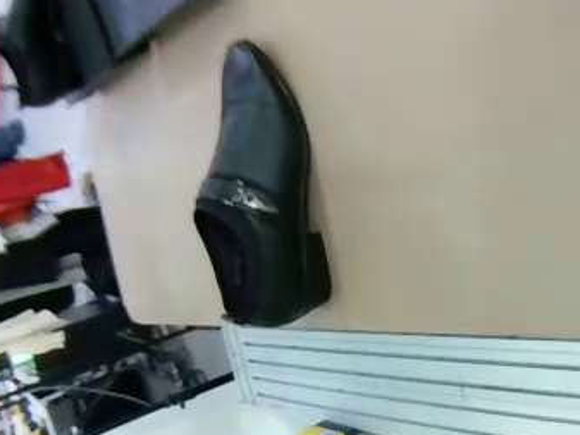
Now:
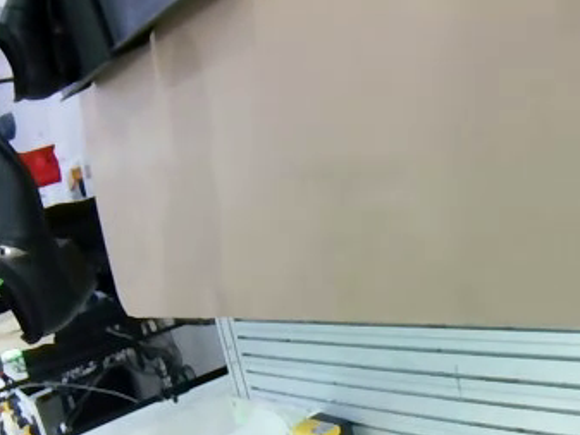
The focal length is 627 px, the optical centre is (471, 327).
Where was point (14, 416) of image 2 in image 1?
[25, 420]
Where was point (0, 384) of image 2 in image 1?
[12, 387]
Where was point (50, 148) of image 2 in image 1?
[60, 154]
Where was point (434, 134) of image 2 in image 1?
[432, 141]
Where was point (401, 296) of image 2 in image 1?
[402, 306]
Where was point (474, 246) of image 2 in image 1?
[473, 256]
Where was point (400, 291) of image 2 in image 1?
[400, 300]
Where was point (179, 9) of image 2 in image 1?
[178, 16]
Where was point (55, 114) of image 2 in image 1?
[66, 120]
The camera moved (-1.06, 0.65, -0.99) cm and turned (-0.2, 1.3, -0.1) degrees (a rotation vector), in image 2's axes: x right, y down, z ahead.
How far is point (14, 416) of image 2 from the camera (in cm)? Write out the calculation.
In image 1: (25, 420)
Lens distortion: too large to triangulate
Depth by eye ≈ 275.2 cm
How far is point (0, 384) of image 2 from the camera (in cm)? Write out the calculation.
In image 1: (12, 387)
Lens distortion: too large to triangulate
Depth by eye ≈ 259.6 cm
